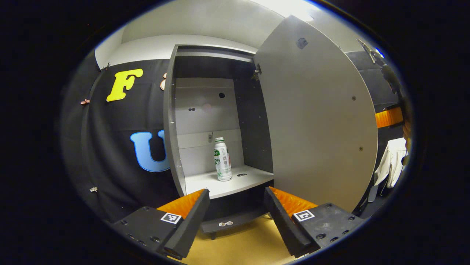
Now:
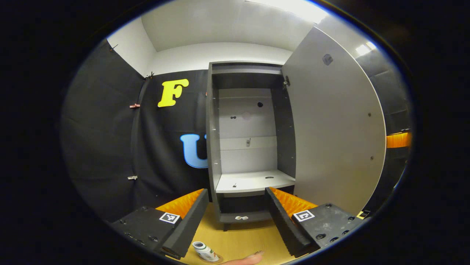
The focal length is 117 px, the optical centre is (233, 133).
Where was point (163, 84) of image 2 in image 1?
[116, 75]
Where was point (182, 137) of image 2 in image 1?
[132, 137]
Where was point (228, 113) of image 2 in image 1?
[186, 104]
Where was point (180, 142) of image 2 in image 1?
[130, 143]
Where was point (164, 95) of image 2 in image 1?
[115, 87]
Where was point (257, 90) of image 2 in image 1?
[218, 80]
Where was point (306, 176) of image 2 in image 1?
[287, 171]
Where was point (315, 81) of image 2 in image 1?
[298, 69]
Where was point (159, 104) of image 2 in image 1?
[108, 98]
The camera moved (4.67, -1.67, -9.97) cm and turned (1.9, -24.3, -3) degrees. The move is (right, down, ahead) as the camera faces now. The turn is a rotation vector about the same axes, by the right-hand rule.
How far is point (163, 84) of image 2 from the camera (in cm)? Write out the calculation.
Match in image 1: (116, 75)
Lens distortion: too large to triangulate
Depth ~ 93.2 cm
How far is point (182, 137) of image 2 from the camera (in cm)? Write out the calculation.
Match in image 1: (132, 137)
Lens distortion: too large to triangulate
Depth ~ 89.7 cm
